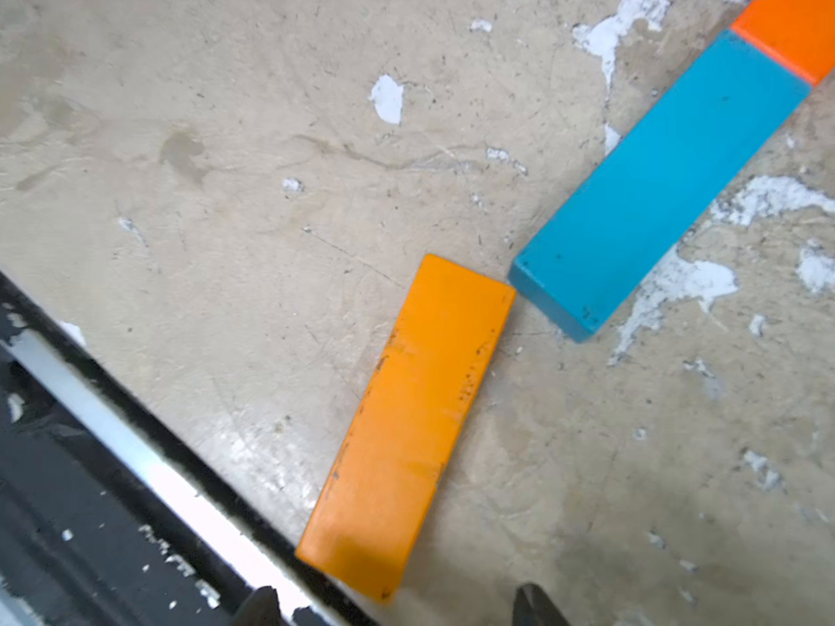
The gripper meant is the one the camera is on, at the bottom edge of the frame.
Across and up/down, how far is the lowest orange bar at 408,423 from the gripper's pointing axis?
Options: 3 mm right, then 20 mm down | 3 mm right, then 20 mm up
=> 3 mm right, then 20 mm up
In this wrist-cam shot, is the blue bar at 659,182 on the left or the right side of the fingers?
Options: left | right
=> right
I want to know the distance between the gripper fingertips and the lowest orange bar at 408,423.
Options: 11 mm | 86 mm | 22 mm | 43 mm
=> 43 mm
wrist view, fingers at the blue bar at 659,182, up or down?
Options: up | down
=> up
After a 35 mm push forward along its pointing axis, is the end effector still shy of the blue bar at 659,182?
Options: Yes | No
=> Yes
